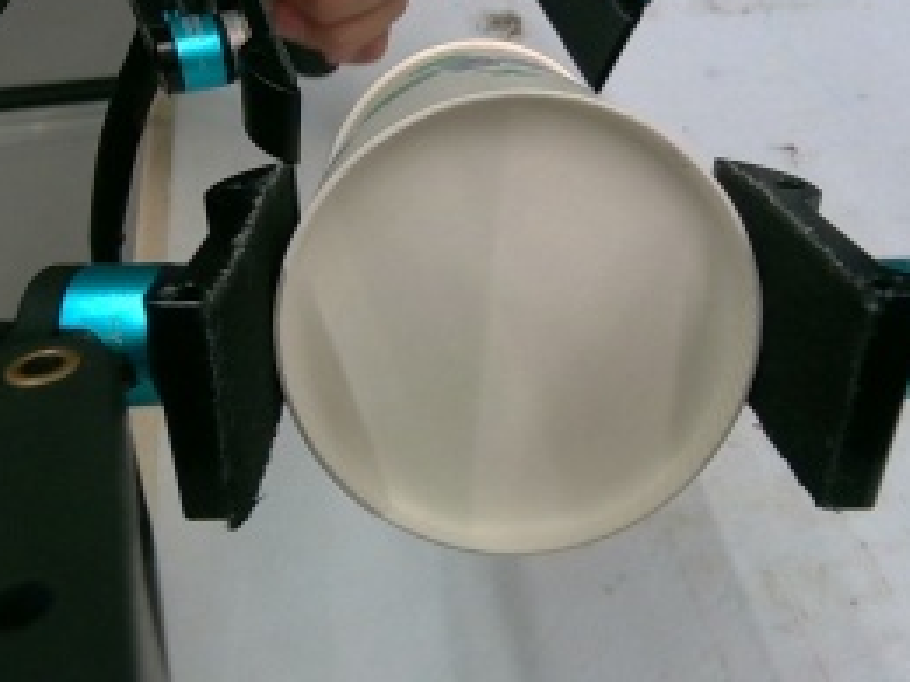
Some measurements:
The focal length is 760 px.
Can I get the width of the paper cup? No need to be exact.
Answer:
about 5 cm
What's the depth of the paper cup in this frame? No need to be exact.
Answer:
about 8 cm
